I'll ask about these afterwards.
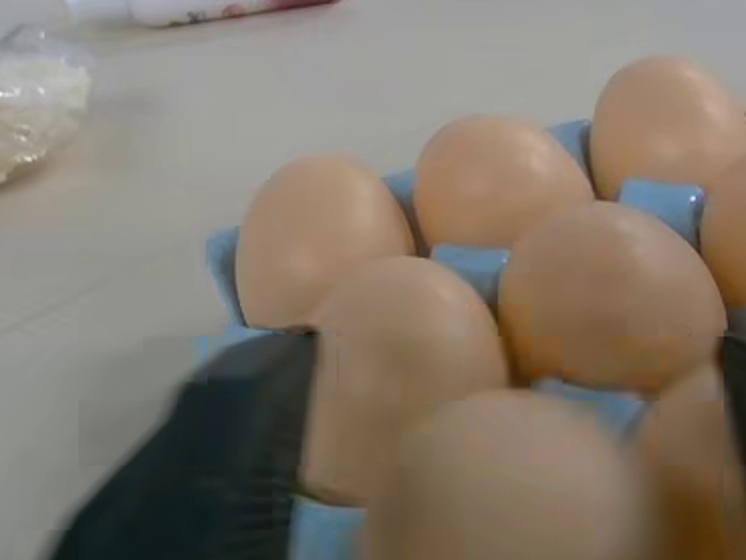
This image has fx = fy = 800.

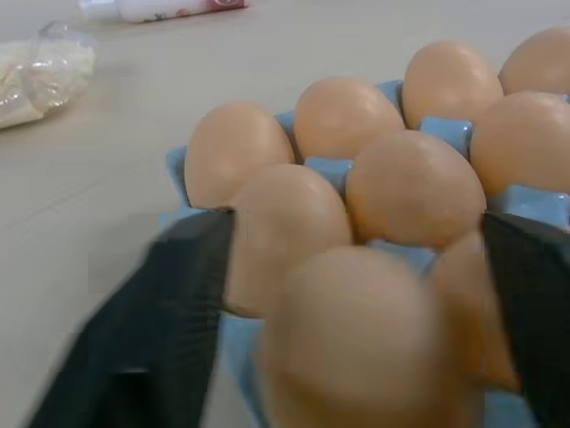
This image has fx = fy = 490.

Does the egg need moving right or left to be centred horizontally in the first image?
left
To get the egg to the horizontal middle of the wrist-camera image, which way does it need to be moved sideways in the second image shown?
left
